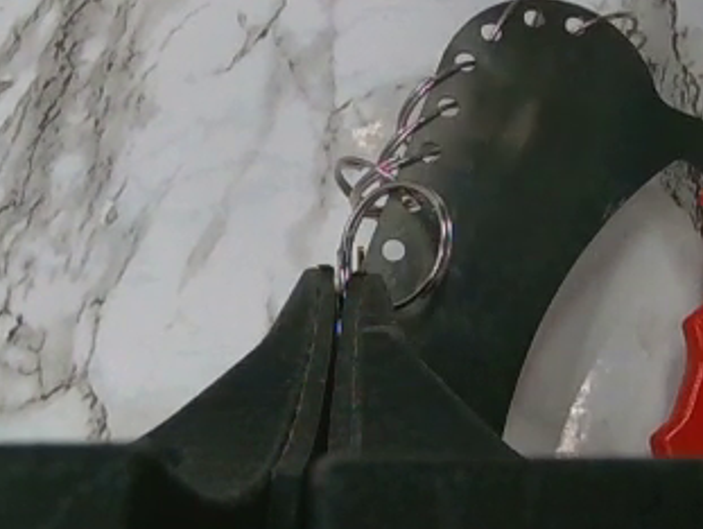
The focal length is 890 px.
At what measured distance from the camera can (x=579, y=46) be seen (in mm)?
168

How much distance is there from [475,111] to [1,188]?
152 mm

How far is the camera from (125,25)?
0.867ft

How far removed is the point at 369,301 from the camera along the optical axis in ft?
0.42

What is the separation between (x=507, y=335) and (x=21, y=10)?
20.7 cm

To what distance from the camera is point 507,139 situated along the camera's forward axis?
0.16 metres

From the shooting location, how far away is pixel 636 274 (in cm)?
18.2

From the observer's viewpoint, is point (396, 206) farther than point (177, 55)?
No

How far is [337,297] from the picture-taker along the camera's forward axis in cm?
13.2

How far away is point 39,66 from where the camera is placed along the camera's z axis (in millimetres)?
269

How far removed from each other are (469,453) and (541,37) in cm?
11.1

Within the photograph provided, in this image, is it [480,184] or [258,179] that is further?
[258,179]

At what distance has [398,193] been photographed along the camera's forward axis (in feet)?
0.52

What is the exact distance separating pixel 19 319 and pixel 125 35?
0.09 m

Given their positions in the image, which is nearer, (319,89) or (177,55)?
(319,89)

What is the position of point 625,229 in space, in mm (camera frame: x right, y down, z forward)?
(58, -8, 187)

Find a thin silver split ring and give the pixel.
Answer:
(398, 243)

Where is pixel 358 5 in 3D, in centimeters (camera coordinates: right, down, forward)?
(0.2, -7.1, 23.7)
